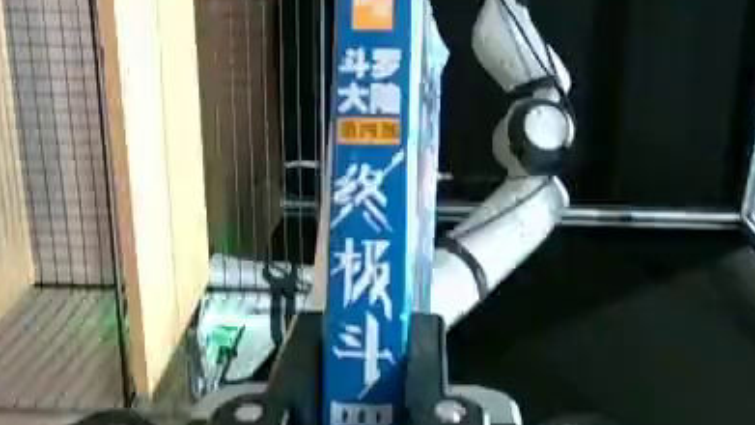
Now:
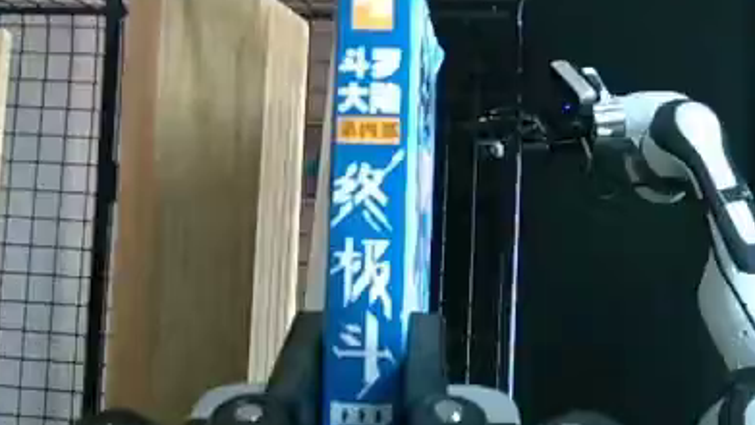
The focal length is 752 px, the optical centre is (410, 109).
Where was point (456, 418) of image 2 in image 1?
on the gripper
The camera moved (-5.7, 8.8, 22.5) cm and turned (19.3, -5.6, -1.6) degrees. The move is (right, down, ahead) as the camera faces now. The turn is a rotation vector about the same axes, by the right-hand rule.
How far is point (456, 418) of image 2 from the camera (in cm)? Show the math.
Match in image 1: it moves with the camera, so can't triangulate
Estimated depth ~ 10.6 cm
